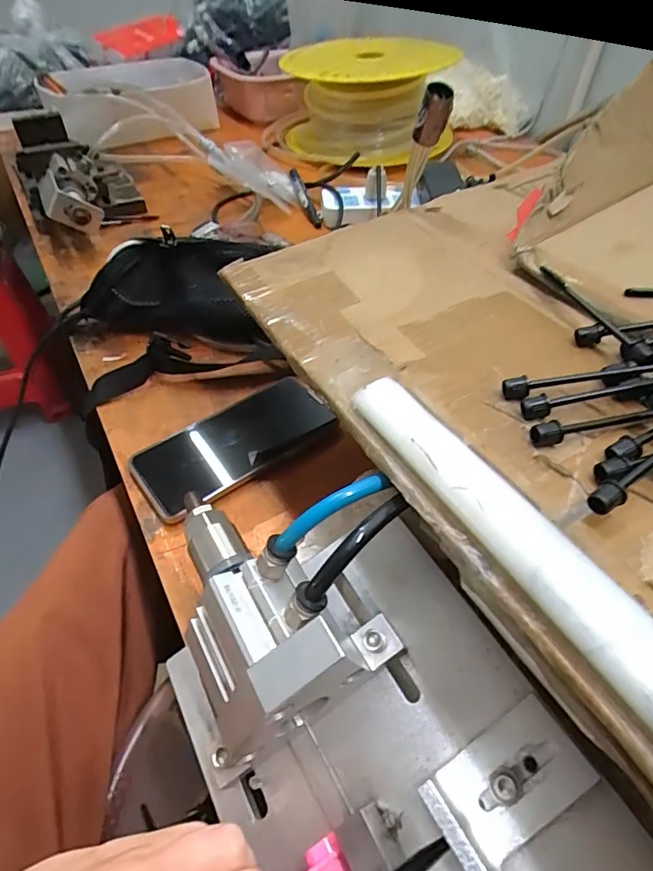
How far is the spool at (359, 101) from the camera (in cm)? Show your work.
Edges: (279, 59), (461, 59)
Real size across the view ≈ 30.1 cm
Size in pixels = 461 − 279 = 182 px
Focal length ≈ 490 px
Distance = focal length × real size / size in pixels = 490 × 30.1 / 182 = 81.0 cm
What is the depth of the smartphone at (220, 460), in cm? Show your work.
Edges: (144, 495), (316, 397)
Real size across the view ≈ 16.6 cm
Size in pixels = √((316 − 144)² + (495 − 397)²) = 198 px
Distance = focal length × real size / size in pixels = 490 × 16.6 / 198 = 41.1 cm
